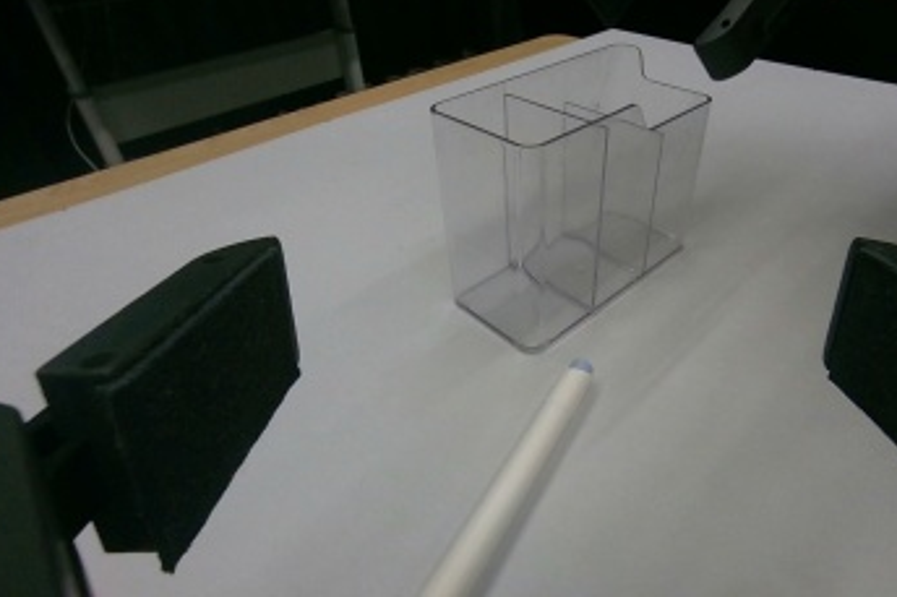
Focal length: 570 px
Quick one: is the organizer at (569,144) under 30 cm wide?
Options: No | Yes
Yes
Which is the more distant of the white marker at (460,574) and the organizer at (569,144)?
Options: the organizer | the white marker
the organizer
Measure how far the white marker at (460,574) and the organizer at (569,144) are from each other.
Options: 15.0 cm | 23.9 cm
15.0 cm
